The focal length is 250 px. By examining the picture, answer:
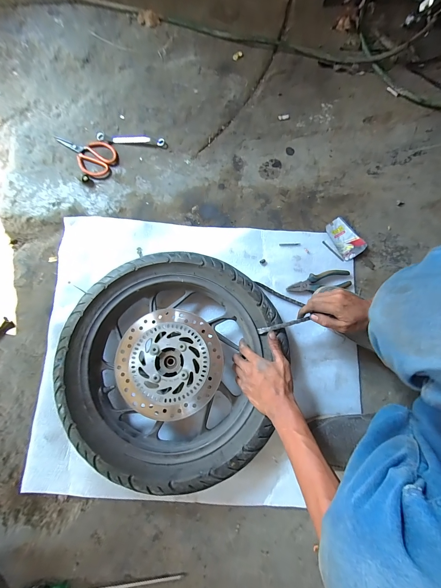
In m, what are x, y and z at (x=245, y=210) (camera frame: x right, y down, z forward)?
(0.068, -0.226, 0.665)

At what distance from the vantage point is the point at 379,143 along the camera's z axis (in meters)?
0.681

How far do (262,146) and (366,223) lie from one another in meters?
0.354

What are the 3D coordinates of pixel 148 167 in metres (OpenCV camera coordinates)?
(-0.204, -0.355, 0.692)

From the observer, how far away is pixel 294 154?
68.9cm

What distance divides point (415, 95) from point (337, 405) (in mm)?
860

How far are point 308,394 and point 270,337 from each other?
190mm

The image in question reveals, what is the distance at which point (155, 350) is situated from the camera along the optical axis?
498 millimetres

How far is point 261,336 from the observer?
53.1 cm

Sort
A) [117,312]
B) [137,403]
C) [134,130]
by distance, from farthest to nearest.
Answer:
[134,130] → [117,312] → [137,403]

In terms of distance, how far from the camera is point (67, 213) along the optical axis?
667 millimetres

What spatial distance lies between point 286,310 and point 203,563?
56.0 cm

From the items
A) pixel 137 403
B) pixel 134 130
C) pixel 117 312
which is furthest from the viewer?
pixel 134 130

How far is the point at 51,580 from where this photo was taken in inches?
19.52

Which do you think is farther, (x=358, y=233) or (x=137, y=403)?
(x=358, y=233)

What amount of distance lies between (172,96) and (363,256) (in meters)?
0.712

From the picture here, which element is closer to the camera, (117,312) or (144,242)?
(117,312)

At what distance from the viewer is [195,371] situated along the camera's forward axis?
1.611 ft

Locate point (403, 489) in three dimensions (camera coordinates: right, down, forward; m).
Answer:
(0.155, 0.165, 0.208)

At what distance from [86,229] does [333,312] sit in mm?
613

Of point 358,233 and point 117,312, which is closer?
point 117,312

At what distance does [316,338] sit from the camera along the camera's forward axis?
0.589 meters

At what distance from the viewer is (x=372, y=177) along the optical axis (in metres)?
0.674
